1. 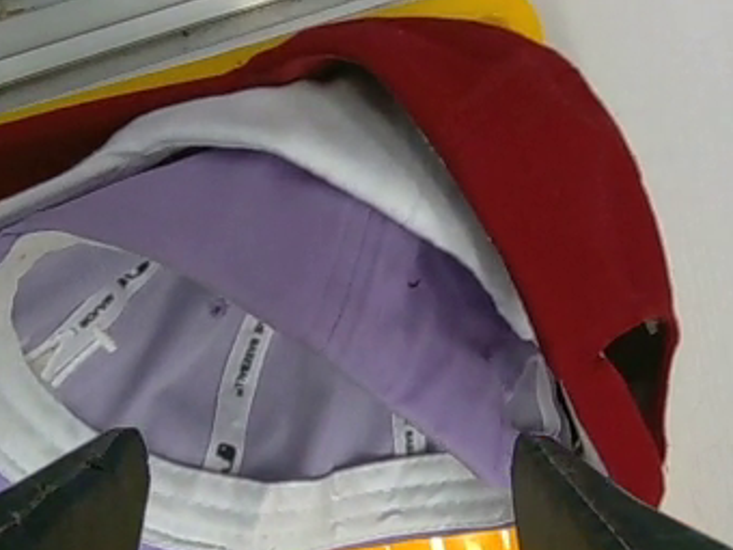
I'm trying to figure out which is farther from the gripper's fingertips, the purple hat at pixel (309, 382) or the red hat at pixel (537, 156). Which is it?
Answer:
The purple hat.
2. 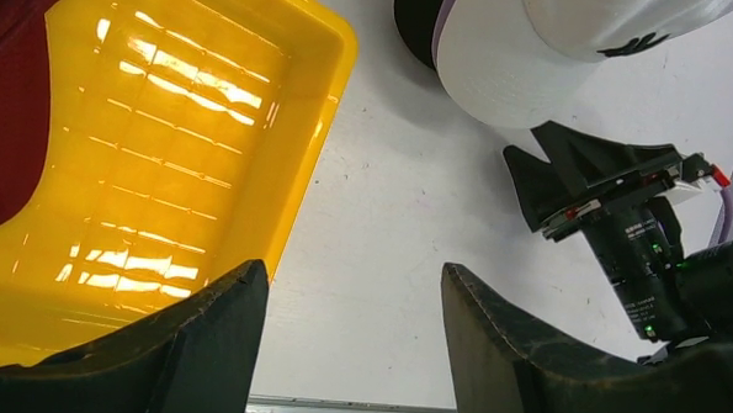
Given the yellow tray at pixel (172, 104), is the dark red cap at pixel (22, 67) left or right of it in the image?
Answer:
Left.
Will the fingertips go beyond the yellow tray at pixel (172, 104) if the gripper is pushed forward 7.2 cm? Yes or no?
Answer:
No.
